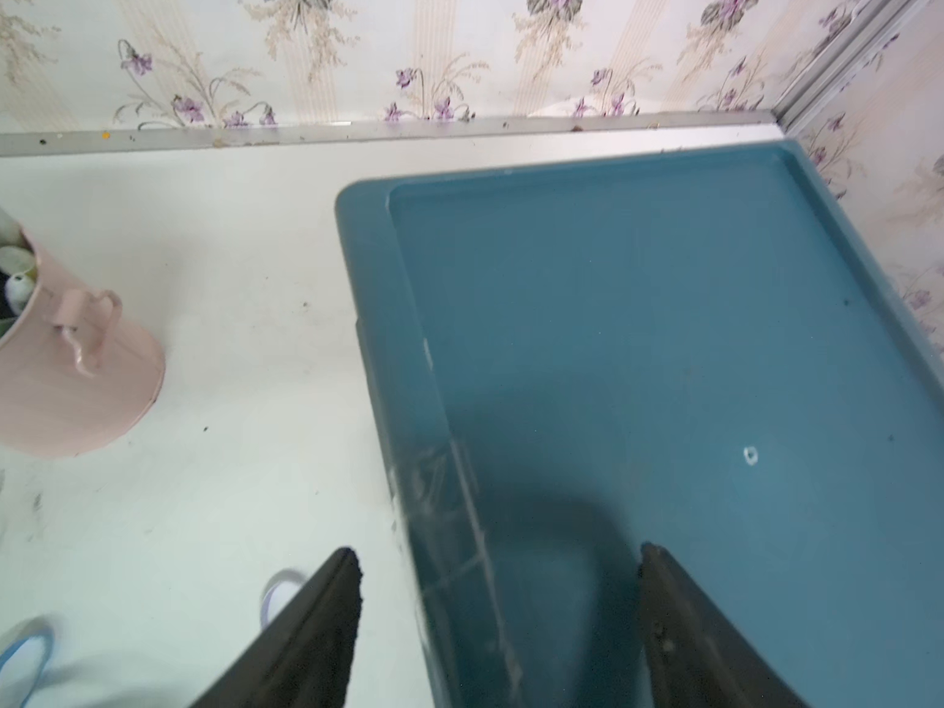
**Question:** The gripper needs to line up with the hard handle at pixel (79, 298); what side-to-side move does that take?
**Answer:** left by 0.214 m

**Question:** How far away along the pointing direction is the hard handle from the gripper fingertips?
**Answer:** ~0.130 m

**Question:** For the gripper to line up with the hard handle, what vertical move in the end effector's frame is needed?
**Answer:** up by 0.010 m

